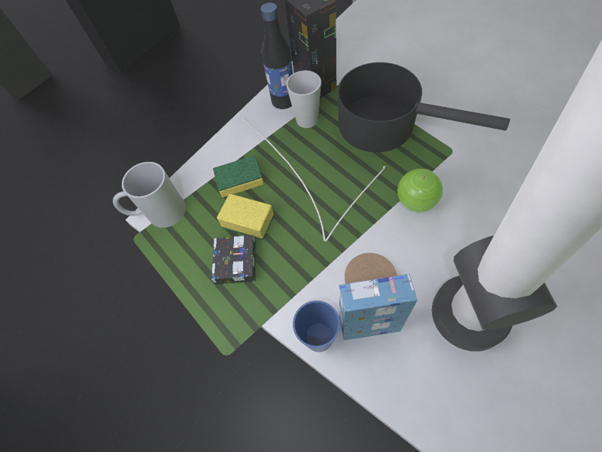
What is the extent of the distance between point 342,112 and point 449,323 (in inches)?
17.83

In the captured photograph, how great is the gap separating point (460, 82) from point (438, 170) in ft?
0.87

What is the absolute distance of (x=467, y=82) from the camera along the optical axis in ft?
3.04

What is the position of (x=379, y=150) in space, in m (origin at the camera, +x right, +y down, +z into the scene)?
(0.168, -0.161, 0.844)

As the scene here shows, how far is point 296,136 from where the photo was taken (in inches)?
35.09

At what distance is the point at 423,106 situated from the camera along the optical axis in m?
0.78

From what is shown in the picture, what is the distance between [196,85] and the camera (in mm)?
2331

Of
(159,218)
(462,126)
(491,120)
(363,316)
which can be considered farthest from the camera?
(462,126)

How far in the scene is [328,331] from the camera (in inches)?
26.58

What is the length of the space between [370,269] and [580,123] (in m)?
0.50

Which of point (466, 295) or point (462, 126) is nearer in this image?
point (466, 295)

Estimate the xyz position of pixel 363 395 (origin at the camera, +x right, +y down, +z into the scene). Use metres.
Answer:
(0.098, 0.268, 0.626)

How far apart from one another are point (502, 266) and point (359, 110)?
0.57 metres

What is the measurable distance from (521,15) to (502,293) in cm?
89.0

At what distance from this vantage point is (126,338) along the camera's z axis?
1.64 m

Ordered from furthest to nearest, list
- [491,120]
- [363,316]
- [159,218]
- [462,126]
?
[462,126] > [159,218] > [491,120] > [363,316]

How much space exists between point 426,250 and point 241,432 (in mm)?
1089

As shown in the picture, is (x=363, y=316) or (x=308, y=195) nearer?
(x=363, y=316)

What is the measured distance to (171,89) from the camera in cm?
233.4

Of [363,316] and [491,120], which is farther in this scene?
[491,120]

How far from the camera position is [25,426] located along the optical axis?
1.51 m

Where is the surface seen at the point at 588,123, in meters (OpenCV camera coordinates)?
(0.175, -0.062, 0.241)

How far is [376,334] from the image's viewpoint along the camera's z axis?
2.180 feet
